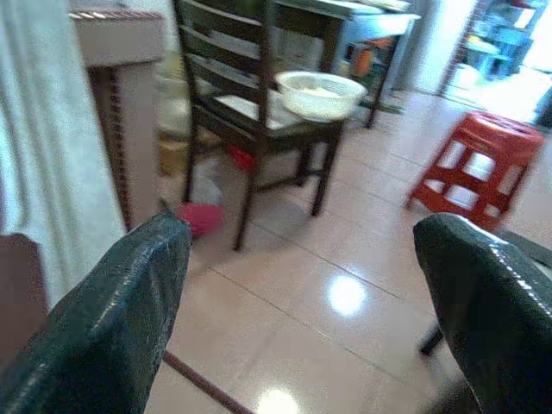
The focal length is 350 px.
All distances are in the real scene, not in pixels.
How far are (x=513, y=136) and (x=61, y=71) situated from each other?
1.381m

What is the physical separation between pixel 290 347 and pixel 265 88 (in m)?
0.666

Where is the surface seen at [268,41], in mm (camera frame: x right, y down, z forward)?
(-14, -342, 733)

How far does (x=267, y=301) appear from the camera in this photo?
102.1 cm

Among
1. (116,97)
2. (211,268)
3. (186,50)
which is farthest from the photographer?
(211,268)

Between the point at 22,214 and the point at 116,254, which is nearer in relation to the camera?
the point at 116,254

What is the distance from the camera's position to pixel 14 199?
0.534 metres

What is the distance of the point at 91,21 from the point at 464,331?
63.7 cm

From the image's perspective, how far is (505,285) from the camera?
64 millimetres

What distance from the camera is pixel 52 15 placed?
449 millimetres

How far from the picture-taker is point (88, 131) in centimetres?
54.2

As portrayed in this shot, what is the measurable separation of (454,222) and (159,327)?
0.248ft

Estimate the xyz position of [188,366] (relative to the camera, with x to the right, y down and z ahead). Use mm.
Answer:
(-210, 397, 833)

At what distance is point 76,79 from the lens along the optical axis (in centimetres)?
49.8

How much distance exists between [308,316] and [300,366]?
0.503 feet

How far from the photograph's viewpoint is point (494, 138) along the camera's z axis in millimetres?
1274

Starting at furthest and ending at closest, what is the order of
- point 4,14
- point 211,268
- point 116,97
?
1. point 211,268
2. point 116,97
3. point 4,14

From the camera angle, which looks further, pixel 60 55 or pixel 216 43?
pixel 216 43

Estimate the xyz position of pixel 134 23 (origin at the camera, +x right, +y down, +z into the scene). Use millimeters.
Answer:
(-247, -316, 606)

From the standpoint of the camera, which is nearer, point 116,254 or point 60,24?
point 116,254

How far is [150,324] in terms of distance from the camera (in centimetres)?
7.2

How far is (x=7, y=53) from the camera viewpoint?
1.448ft

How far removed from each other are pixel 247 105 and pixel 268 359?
72.5 cm
